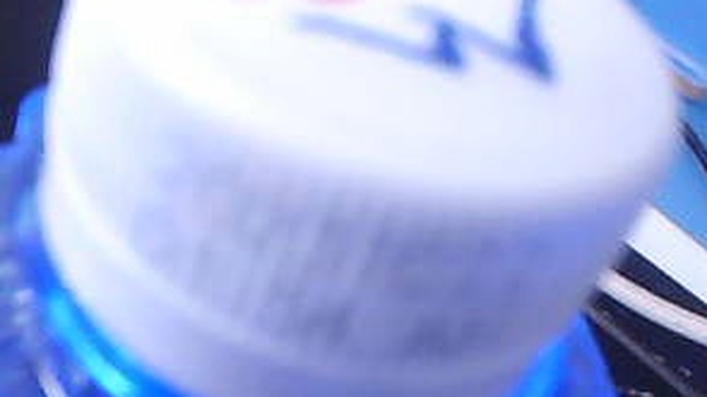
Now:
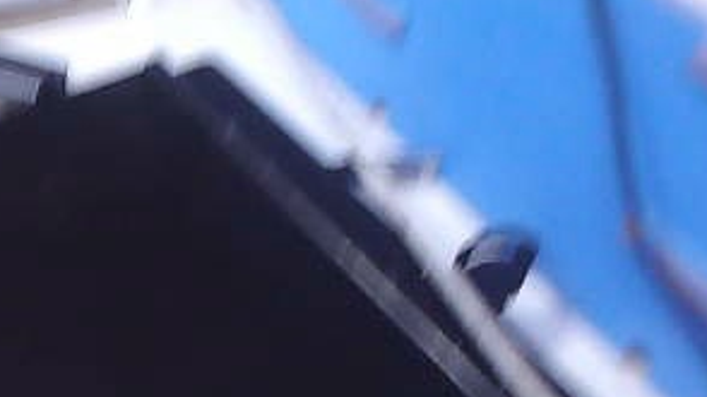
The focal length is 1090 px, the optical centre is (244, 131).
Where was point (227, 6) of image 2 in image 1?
out of view
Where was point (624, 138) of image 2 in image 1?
out of view
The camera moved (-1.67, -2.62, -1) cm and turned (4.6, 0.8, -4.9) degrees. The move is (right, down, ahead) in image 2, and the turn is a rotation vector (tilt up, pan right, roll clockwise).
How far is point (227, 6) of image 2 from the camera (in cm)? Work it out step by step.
Match in image 1: out of view, so can't triangulate
Depth by eye ≈ 48.6 cm
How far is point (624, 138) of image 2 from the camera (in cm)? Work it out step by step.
Match in image 1: out of view, so can't triangulate
Depth by eye ≈ 31.6 cm
